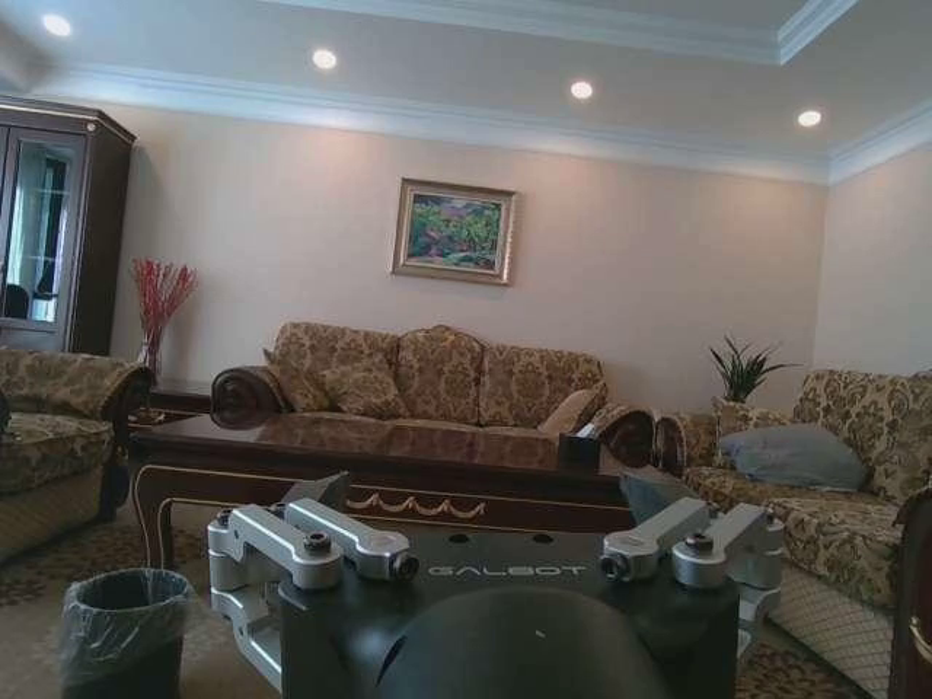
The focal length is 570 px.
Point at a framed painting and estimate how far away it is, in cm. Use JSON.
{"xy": [453, 229], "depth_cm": 385.7}
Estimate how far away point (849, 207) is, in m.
3.787
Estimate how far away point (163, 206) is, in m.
3.778
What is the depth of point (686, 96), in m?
3.400
